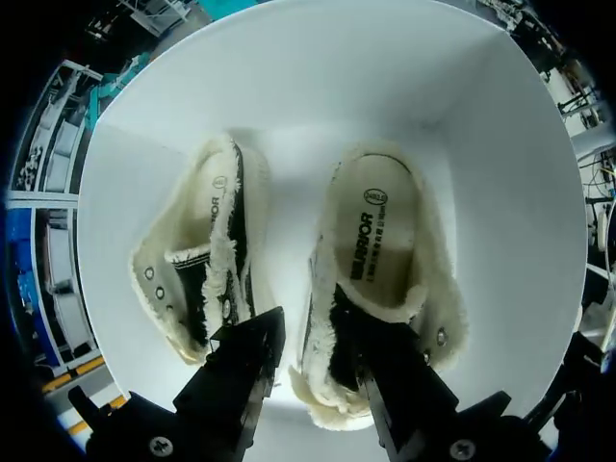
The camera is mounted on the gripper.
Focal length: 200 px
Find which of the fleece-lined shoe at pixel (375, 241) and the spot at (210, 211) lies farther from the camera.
It's the spot at (210, 211).
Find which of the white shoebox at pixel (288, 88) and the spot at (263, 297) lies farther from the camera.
It's the spot at (263, 297).
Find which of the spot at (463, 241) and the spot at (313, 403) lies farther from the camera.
It's the spot at (463, 241).
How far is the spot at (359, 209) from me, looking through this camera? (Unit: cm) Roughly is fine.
About 15 cm from the camera.
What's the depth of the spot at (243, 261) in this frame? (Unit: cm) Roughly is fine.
Looks like 14 cm.
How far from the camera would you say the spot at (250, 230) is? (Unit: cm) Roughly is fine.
16 cm or so.
